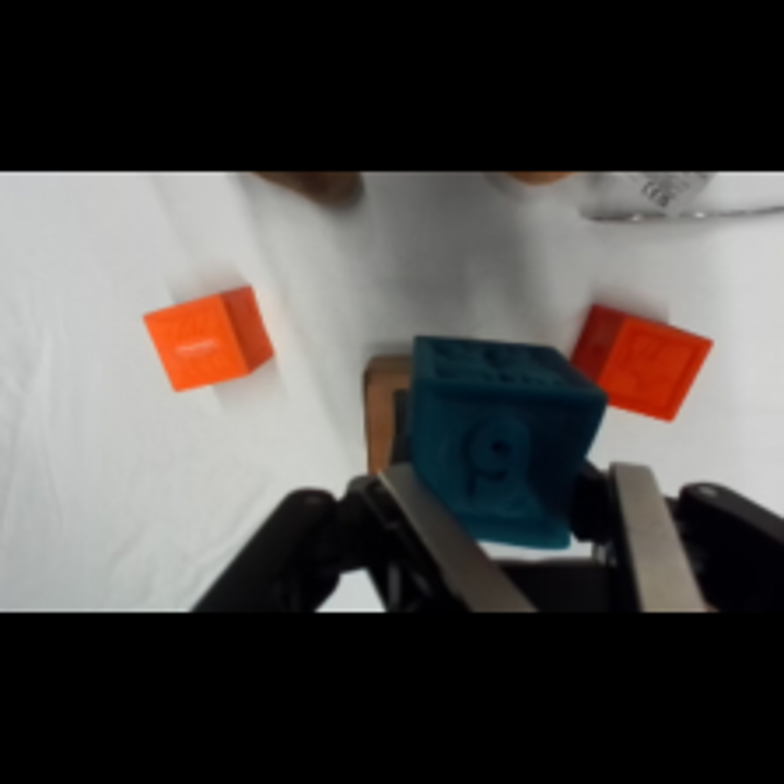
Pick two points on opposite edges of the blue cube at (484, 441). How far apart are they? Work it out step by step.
Actual size ≈ 5.1 cm
Opposite edges: (410, 434), (584, 452)
Size in pixels = √((584 − 410)² + (452 − 434)²) = 175 px
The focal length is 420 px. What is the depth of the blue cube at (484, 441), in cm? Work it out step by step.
Distance = focal length × actual size ÷ size in pixels = 420 × 5.1 ÷ 175 = 12.2 cm
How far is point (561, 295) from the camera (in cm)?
29.5
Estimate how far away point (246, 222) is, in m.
0.292
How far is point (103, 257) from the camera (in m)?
0.306
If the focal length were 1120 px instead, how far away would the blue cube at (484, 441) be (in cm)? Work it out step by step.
Distance = focal length × actual size ÷ size in pixels = 1120 × 5.1 ÷ 175 = 32.6 cm
